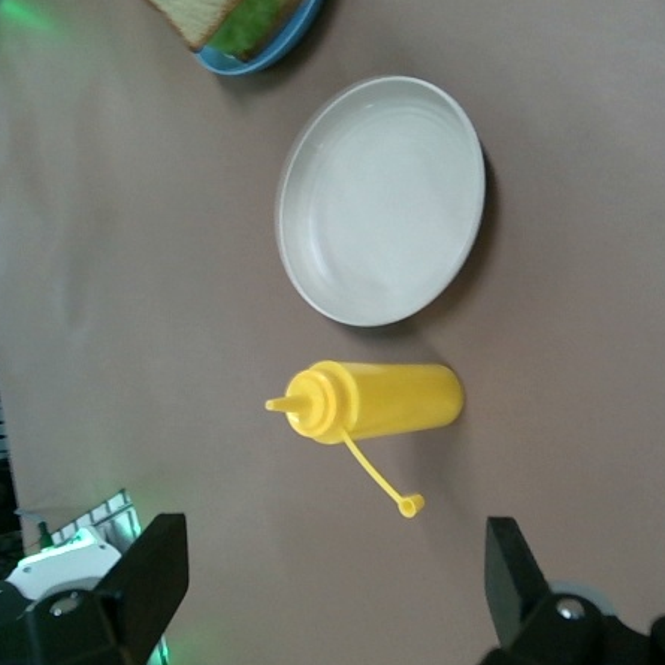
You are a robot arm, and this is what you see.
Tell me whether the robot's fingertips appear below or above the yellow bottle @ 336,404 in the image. In the image, the robot's fingertips are below the yellow bottle @ 336,404.
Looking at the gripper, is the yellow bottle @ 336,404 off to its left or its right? Left, as far as I can tell.
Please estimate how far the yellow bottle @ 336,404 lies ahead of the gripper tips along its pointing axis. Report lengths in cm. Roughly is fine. Estimated 15 centimeters.
